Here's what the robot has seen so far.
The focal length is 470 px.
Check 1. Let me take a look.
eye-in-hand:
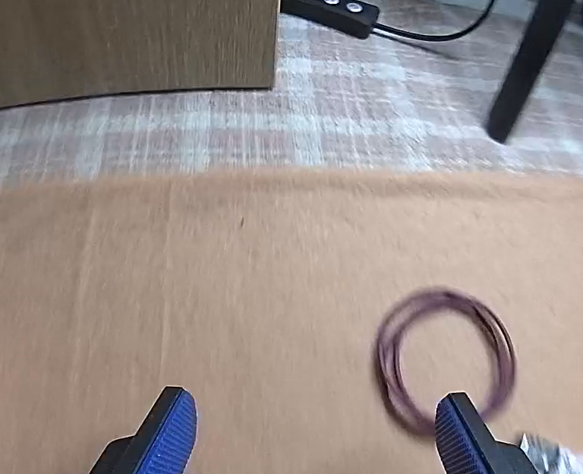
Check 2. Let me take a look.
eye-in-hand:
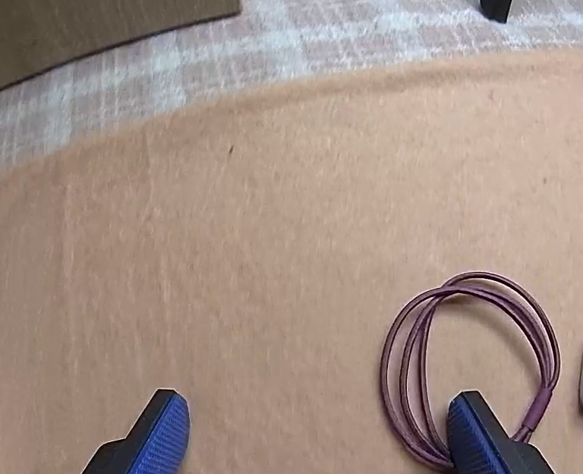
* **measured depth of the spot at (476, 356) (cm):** 13
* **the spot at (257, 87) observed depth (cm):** 18
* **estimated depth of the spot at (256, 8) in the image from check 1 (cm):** 20
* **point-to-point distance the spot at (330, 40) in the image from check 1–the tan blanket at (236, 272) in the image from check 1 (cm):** 16
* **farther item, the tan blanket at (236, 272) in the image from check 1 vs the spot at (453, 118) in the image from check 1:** spot at (453, 118) in the image from check 1
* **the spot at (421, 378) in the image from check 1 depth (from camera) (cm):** 16
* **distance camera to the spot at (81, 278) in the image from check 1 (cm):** 18
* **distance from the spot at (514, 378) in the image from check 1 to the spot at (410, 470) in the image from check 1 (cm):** 6
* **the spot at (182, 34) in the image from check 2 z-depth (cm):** 20
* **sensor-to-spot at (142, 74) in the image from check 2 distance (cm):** 19
